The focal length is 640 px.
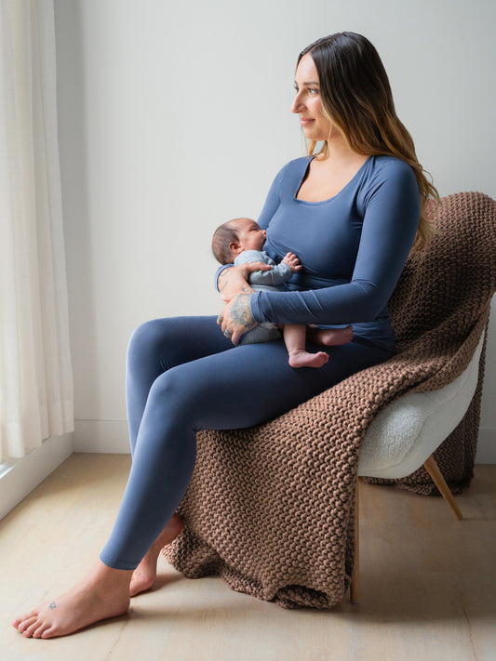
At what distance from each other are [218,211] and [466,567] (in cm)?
130

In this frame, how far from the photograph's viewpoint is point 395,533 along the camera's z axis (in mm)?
1726

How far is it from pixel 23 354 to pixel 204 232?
705 millimetres

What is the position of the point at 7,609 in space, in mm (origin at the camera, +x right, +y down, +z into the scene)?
(-515, 599, 1370)

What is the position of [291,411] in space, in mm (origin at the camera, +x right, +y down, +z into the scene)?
(93, 172, 1359)

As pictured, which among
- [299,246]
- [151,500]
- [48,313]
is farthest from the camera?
[48,313]

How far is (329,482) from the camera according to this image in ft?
4.11

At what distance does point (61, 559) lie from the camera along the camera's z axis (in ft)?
5.16

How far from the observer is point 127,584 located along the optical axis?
131cm

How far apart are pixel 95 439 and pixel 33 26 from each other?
1357 mm

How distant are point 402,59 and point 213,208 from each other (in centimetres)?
75

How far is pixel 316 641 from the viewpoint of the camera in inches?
50.3

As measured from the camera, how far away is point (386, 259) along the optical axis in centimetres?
135

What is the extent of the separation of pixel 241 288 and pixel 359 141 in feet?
1.44

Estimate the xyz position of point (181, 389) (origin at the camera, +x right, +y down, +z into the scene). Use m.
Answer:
(-0.13, 0.12, 1.30)

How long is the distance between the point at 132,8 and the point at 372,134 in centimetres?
104

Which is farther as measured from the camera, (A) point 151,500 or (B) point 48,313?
(B) point 48,313

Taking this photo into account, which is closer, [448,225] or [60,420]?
[448,225]

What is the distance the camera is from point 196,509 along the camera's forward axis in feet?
4.89

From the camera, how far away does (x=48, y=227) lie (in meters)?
1.98

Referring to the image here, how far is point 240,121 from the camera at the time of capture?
2.07 metres

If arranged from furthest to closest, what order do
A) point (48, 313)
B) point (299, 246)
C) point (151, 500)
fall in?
point (48, 313) > point (299, 246) > point (151, 500)
